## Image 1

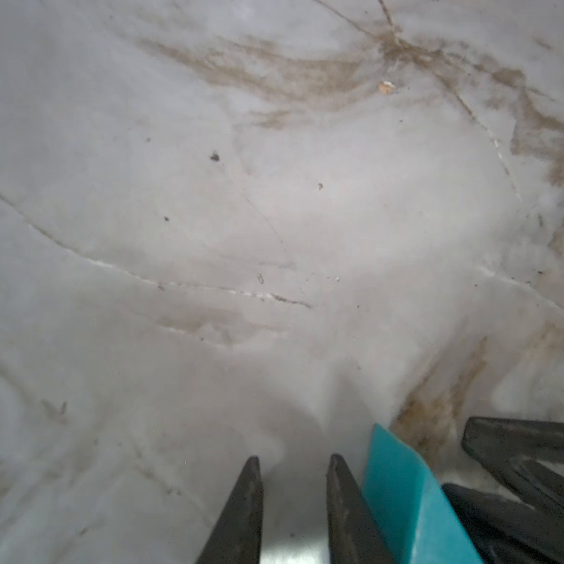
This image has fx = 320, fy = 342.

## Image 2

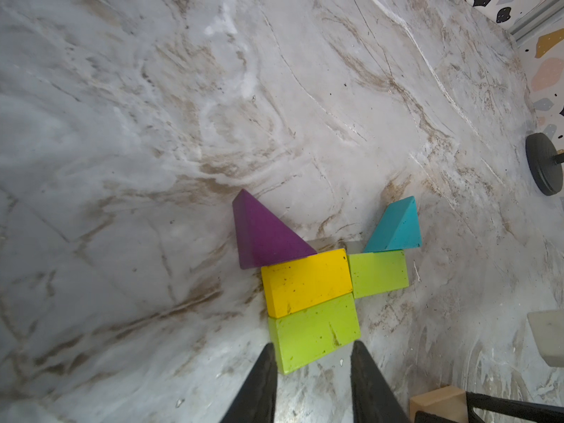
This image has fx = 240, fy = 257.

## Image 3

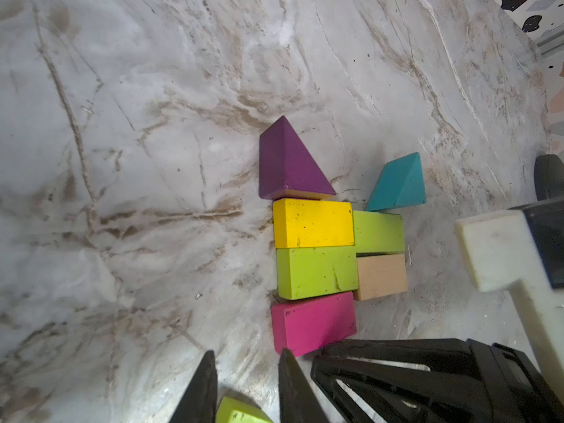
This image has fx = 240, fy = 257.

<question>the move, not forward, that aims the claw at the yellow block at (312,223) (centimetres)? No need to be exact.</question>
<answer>right: 4 centimeters / up: 2 centimeters</answer>
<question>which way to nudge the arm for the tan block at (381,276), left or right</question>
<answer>right</answer>
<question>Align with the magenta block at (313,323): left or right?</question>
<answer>right</answer>
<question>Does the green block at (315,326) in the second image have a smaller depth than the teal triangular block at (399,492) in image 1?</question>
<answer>no</answer>
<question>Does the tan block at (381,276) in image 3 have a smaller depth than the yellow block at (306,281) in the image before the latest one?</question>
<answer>no</answer>
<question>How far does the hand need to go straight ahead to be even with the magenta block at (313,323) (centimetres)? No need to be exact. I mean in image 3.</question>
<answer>5 centimeters</answer>
